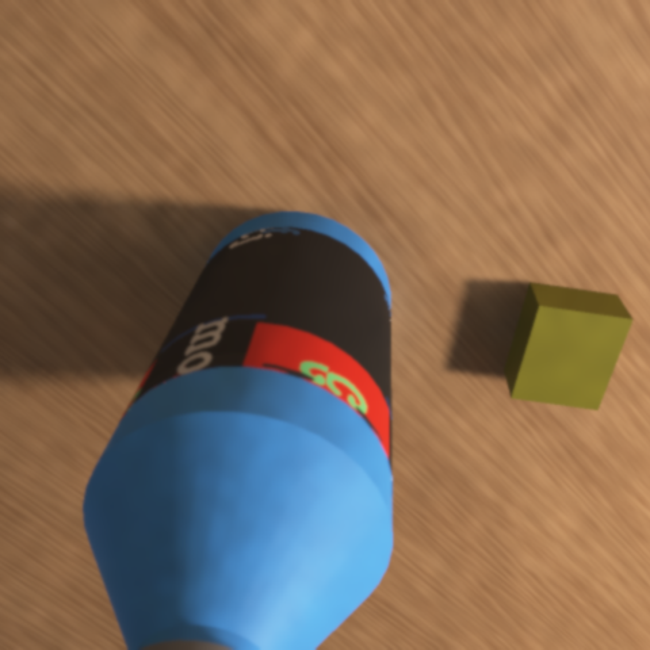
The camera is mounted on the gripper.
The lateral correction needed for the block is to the right.
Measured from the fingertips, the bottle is thirty-five millimetres away.
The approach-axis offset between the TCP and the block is one hundred twenty-four millimetres.
